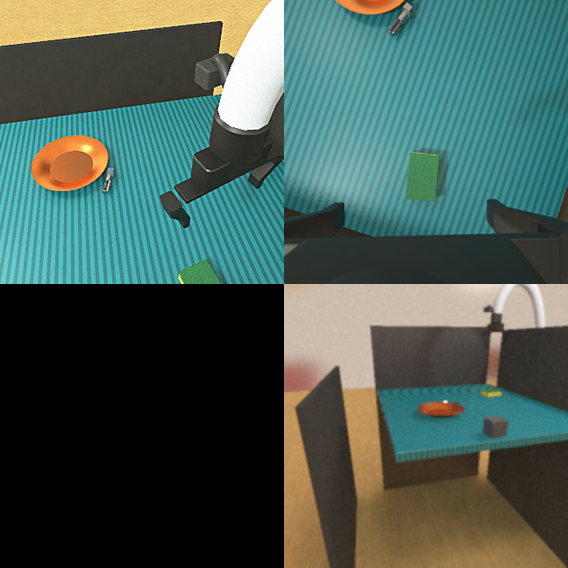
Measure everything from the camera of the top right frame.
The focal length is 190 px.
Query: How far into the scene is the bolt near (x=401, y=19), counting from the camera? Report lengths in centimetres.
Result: 39.3 cm
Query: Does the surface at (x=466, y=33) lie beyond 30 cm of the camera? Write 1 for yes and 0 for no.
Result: 1
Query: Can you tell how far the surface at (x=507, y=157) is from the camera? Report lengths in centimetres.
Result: 40.2 cm
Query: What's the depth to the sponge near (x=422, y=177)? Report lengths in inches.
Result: 14.9 in
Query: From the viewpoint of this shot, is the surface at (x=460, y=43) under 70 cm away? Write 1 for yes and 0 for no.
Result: 1
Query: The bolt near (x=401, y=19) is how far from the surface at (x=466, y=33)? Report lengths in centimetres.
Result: 14.0 cm
